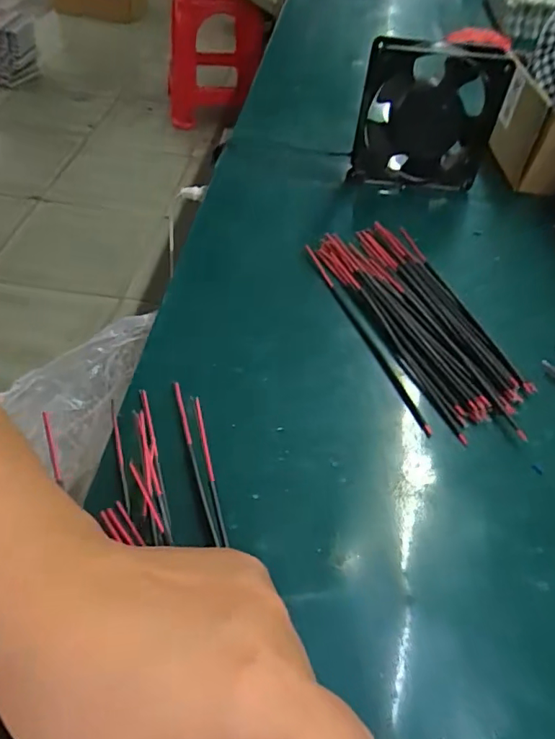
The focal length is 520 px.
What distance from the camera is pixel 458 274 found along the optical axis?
0.437m

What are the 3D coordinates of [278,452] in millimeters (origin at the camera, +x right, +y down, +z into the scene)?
(1, 51, 318)

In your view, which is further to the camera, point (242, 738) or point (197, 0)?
point (197, 0)

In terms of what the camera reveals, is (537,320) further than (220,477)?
Yes

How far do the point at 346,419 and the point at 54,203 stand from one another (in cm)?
153.6

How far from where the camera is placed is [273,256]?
0.440m

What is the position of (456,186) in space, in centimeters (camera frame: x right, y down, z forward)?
(17.6, -17.9, 50.5)

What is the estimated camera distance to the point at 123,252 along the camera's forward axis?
1.533m

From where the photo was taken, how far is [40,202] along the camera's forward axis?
5.137ft

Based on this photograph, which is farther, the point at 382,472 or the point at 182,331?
the point at 182,331

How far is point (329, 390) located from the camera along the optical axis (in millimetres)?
348

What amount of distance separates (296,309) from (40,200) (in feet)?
4.793

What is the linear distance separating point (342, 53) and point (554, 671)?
741mm

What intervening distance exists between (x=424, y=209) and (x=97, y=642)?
0.466m

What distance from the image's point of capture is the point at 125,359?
48.5 centimetres

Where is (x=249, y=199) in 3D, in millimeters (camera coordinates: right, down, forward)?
(-27, -159, 482)

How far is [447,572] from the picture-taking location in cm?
27.7

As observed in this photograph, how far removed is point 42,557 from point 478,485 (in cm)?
24.4

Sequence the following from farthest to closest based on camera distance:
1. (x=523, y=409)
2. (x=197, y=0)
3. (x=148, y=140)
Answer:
(x=148, y=140) → (x=197, y=0) → (x=523, y=409)

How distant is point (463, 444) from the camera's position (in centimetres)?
32.7

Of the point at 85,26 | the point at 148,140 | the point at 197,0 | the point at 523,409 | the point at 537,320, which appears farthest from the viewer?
the point at 85,26

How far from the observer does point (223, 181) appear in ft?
1.655

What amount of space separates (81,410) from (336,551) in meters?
0.297
